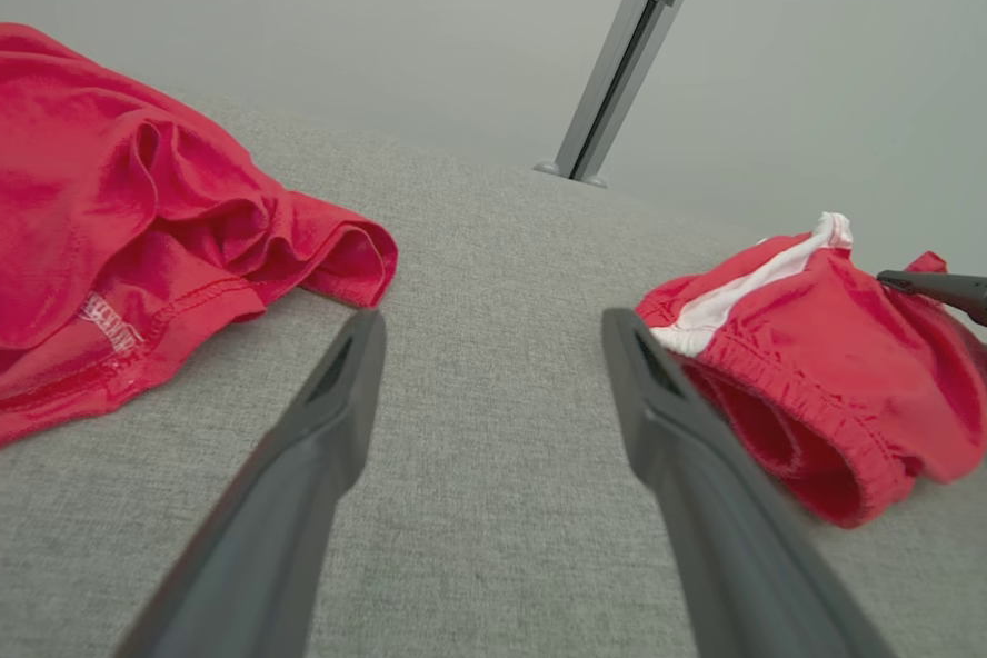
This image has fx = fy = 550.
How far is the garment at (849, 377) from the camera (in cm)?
23.1
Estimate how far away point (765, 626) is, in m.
0.052
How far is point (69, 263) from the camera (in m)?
0.161
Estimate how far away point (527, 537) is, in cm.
16.9
